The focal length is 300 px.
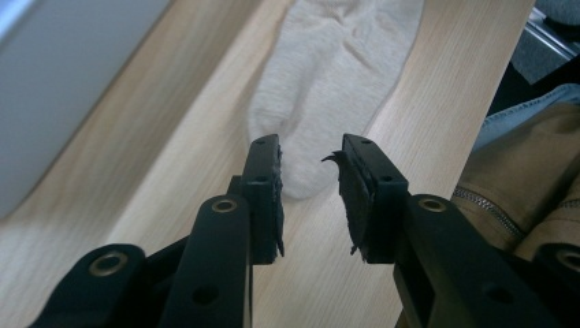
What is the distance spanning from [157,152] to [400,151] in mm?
153

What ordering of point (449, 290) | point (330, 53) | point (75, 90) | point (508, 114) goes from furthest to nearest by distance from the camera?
point (508, 114) → point (330, 53) → point (75, 90) → point (449, 290)

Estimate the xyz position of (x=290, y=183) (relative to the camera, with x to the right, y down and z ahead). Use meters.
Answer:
(0.000, 0.012, 0.184)

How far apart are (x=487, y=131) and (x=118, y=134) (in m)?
0.303

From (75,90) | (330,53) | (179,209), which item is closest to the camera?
(75,90)

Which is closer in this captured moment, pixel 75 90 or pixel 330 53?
pixel 75 90

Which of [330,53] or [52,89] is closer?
[52,89]

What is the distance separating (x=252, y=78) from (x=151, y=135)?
0.231ft

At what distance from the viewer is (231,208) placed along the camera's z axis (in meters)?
0.076

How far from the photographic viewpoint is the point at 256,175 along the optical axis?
0.085 metres

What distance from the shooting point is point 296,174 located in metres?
0.185

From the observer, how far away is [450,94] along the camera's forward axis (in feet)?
0.695

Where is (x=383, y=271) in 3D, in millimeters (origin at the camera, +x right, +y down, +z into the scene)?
(59, 68, 186)

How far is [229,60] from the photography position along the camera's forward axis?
187 millimetres

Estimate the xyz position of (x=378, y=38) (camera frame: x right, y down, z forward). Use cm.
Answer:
(6.1, -8.8, 20.7)

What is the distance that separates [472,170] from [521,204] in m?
0.039

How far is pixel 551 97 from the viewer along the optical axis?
11.44 inches

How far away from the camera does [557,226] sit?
0.196 meters

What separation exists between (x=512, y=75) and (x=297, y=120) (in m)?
0.276

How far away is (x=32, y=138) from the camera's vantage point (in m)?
0.134

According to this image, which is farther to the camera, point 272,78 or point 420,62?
point 420,62

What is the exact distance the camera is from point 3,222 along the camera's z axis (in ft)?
0.510

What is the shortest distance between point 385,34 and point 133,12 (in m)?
0.158
